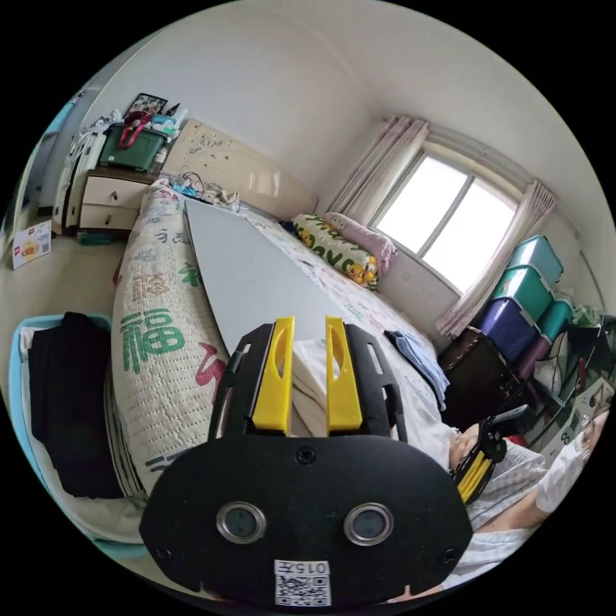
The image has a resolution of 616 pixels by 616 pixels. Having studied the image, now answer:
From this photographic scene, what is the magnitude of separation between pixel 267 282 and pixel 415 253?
128.30 inches

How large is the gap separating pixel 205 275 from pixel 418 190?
419.7 cm

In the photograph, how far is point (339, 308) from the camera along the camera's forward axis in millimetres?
1095

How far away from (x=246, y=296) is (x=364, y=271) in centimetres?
214.6

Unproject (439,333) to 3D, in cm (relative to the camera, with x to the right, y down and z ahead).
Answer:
(218.8, 34.6, 255.8)

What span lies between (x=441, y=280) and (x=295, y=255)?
2.532 m

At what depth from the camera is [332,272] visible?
78.56 inches

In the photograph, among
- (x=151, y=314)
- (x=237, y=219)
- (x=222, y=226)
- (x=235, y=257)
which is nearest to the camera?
(x=151, y=314)

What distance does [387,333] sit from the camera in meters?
1.240

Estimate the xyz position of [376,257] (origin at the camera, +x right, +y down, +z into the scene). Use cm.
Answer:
(100.3, -82.9, 250.3)

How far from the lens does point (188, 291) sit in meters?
0.499

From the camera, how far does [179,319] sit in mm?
397

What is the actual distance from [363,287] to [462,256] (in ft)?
6.705

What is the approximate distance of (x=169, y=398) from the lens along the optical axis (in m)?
0.241

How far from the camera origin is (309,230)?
268.9 cm

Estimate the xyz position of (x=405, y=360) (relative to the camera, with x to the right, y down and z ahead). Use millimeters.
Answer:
(644, 318, 1084)

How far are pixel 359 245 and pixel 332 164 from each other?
240.1 centimetres

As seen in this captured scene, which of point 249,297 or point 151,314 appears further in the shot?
point 249,297

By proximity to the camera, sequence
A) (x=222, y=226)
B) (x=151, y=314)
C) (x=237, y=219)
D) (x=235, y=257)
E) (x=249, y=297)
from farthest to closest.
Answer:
(x=237, y=219)
(x=222, y=226)
(x=235, y=257)
(x=249, y=297)
(x=151, y=314)

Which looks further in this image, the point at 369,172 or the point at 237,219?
the point at 369,172

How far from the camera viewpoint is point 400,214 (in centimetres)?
309.0

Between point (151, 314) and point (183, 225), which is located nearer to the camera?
point (151, 314)

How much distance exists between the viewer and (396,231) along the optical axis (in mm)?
3178
